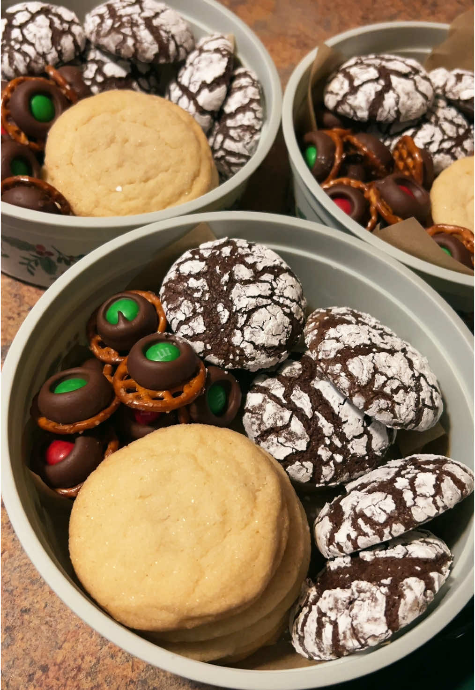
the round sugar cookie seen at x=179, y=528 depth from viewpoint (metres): 0.237
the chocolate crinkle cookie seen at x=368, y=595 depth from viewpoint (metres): 0.234
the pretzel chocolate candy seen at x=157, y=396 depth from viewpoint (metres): 0.261
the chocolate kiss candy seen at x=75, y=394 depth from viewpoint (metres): 0.257
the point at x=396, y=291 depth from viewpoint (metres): 0.299
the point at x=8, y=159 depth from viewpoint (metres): 0.308
